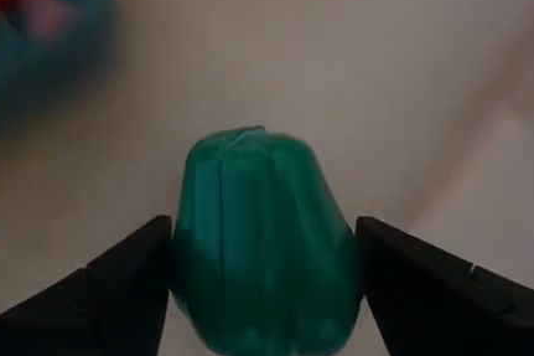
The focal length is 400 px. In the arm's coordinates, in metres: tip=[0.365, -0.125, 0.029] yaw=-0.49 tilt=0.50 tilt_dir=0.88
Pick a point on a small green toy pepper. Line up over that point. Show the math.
Small green toy pepper: at (262, 246)
Going straight down, the gripper lands at: (265, 238)
Error right in the image: about -0.005 m
Error up in the image: about -0.001 m
Image right, in the arm's axes = (cos(yaw), sin(yaw)) = (cos(-0.49), sin(-0.49)) = (0.882, -0.471)
Image up, in the arm's axes = (-sin(yaw), cos(yaw)) = (0.471, 0.882)
Move = error right * image right + error up * image up = -0.005 * (0.882, -0.471) + (-0.001) * (0.471, 0.882) = (-0.005, 0.001) m
Target = tip + move = (0.365, -0.125) + (-0.005, 0.001) = (0.360, -0.124) m
Length of the move = sqrt((-0.005)^2 + 0.001^2) = 0.005 m
Already lined up (within 0.02 m)? 0.005 < 0.02, so yes
